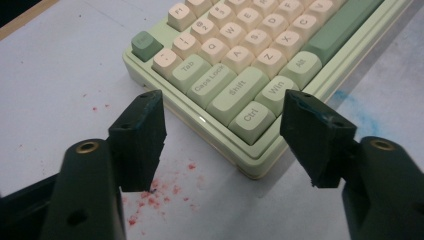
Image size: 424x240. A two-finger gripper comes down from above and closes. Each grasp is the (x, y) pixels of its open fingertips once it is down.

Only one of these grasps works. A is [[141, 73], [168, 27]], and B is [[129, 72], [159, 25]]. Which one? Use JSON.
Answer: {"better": "B", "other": "slips"}

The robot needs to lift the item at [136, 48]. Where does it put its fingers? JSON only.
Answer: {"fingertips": [[129, 64], [161, 32]]}

